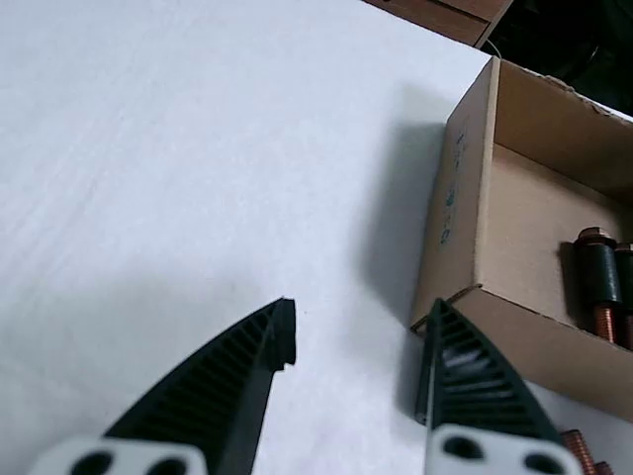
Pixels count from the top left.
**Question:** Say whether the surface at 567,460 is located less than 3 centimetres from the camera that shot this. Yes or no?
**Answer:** No.

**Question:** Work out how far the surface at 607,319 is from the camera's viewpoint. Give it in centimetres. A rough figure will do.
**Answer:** 22 centimetres.

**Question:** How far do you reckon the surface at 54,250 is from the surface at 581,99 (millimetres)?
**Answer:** 256 millimetres.

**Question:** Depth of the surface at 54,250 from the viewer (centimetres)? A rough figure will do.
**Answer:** 16 centimetres.

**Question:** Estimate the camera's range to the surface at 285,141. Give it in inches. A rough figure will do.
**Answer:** 9 inches.

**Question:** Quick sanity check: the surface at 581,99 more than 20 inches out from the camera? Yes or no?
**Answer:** No.

